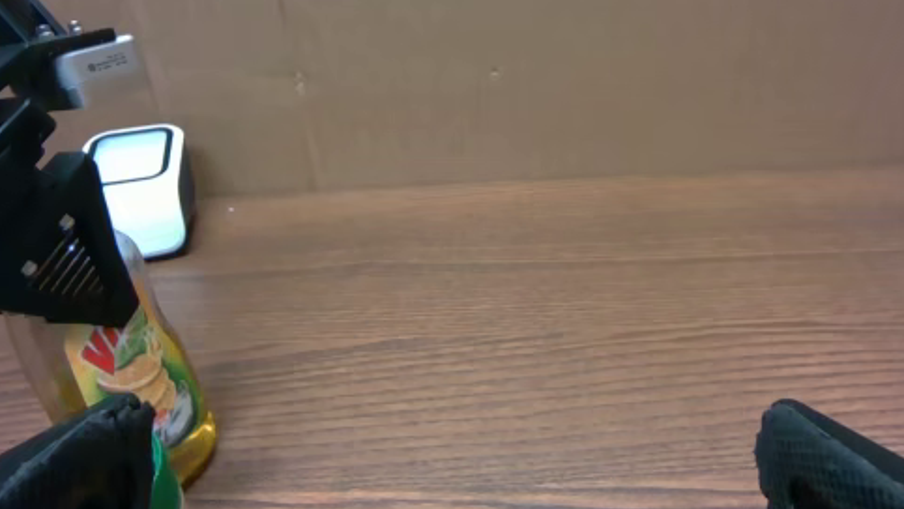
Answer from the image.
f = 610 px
fingertip distance (the bottle at pixel column 88, row 363): 235 mm
